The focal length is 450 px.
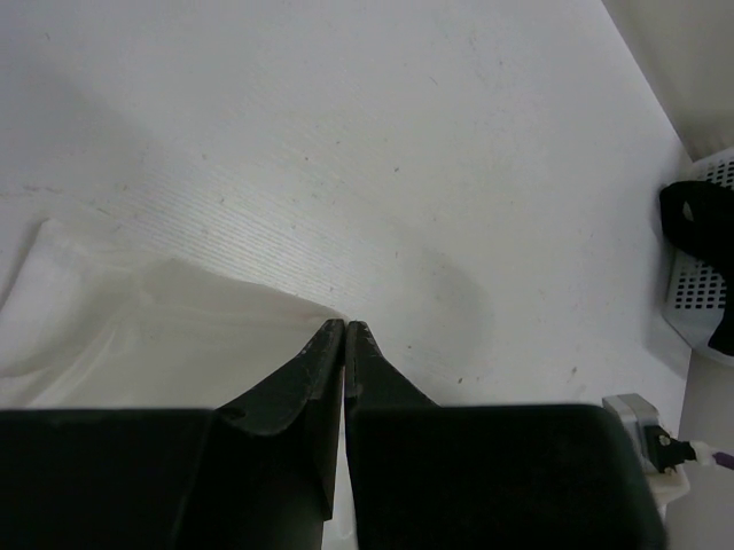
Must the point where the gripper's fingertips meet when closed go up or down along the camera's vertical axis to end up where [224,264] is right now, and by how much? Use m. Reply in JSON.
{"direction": "up", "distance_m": 0.027}

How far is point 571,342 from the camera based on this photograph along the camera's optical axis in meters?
0.51

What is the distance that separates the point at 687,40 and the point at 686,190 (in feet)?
0.64

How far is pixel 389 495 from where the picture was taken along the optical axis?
0.03 m

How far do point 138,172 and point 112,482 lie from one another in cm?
23.5

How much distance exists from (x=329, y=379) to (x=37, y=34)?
22.3cm

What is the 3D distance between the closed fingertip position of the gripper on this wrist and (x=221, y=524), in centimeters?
11.3

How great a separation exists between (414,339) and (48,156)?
10.35 inches

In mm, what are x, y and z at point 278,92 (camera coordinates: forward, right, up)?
(279, -50, 119)

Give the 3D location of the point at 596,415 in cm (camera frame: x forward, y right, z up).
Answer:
(3.4, 1.8, -1.0)

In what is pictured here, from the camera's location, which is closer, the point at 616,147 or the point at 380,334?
the point at 380,334

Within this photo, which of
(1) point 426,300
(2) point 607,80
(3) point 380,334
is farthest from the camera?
(2) point 607,80

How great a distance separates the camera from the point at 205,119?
0.25 m

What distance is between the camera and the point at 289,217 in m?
0.29

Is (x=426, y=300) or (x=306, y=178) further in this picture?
(x=426, y=300)

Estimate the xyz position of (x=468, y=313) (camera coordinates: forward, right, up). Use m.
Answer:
(0.395, 0.097, -0.028)

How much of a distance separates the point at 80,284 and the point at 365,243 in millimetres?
178

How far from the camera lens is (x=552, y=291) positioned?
1.566ft

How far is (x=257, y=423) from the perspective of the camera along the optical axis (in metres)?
0.07

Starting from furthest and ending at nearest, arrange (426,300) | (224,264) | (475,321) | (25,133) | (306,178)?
(475,321), (426,300), (306,178), (224,264), (25,133)

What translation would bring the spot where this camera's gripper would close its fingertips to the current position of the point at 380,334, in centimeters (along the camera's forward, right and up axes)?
(18.4, 2.1, -2.3)

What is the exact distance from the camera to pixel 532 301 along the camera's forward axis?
45.5 cm

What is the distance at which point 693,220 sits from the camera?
2.044ft

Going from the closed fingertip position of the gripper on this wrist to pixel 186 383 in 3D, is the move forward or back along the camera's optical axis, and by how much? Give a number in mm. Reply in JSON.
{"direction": "forward", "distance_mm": 100}

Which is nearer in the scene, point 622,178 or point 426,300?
point 426,300

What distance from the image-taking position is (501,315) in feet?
1.39

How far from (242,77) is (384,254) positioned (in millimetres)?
152
